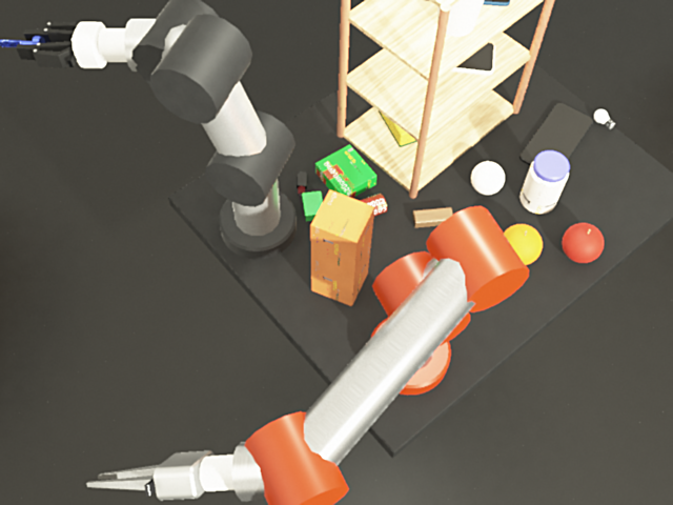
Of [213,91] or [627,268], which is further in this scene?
[627,268]

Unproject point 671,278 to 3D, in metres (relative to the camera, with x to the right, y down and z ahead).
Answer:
(0.916, 0.070, 2.283)

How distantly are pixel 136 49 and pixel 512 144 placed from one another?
70.3 cm

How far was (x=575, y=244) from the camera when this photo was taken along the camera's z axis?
1.36 metres

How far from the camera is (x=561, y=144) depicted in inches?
59.82

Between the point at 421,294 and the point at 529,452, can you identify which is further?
the point at 529,452

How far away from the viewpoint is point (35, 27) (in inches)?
106.48

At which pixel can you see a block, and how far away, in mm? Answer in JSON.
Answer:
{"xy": [311, 204], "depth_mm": 1432}

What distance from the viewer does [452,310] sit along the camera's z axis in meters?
1.06

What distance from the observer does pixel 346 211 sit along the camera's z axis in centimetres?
120.6

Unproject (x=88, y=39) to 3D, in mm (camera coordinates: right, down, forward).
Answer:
(-359, -308, 1208)

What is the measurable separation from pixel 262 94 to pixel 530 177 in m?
1.36

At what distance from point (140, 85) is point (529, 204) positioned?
1.55m

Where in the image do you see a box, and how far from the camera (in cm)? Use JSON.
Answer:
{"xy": [346, 173], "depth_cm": 145.3}

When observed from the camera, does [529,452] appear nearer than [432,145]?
No

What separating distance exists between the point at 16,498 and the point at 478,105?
4.529 ft

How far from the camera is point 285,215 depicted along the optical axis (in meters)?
1.40

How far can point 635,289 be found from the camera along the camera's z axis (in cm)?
226.3

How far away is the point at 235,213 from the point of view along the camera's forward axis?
4.439ft

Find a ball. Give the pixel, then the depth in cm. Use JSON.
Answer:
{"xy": [487, 178], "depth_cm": 142.6}
